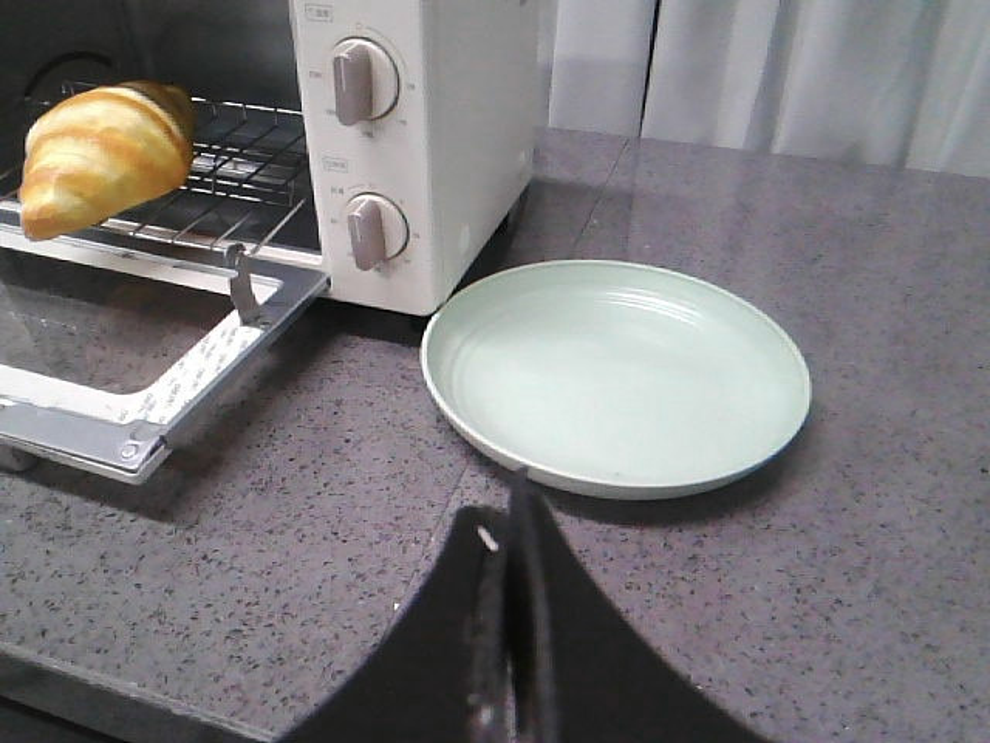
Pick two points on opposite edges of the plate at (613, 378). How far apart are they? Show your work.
Physical span ≈ 18.8 cm
Edge pixels: (423, 368), (809, 391)
Apparent span = sqrt((809 - 423)^2 + (391 - 368)^2) = 387 px
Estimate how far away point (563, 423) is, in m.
0.384
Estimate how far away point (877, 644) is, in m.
0.288
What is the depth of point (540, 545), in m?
0.096
